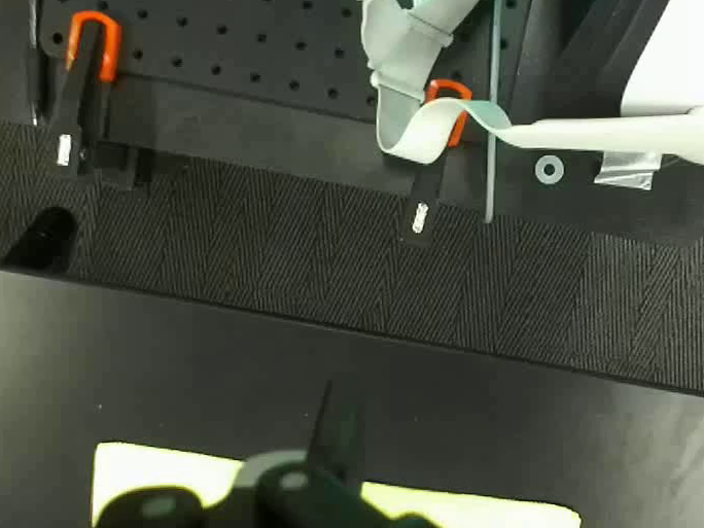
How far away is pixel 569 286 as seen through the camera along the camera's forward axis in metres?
1.202

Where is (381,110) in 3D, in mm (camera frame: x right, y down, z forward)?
(19, -94, 472)

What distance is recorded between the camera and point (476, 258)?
1.211m

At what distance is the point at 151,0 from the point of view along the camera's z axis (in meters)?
0.512

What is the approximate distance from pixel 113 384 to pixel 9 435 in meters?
0.089

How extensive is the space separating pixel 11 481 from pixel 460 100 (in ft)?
1.424

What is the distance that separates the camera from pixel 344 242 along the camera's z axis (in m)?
1.229

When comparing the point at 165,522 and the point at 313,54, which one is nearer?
the point at 165,522

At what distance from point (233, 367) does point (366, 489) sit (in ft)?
0.439

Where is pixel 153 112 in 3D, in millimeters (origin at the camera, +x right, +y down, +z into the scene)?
(-130, -100, 524)

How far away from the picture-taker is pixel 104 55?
0.511 meters

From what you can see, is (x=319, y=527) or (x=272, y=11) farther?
(x=272, y=11)

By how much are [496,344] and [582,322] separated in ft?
0.474

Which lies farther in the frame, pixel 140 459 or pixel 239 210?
pixel 239 210

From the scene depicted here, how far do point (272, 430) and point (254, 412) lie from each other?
0.019 meters

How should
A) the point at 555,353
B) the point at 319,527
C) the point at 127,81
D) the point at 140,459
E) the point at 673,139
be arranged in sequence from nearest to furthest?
1. the point at 319,527
2. the point at 673,139
3. the point at 127,81
4. the point at 140,459
5. the point at 555,353

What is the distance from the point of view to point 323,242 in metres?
1.233

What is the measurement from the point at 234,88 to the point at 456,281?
0.762 metres

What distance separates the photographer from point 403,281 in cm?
122.5

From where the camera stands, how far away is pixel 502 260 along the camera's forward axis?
1.207m

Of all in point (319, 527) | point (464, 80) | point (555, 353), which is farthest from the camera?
point (555, 353)

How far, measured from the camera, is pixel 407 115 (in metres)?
0.482

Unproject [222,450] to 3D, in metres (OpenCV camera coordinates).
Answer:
(-0.095, 0.139, 0.566)
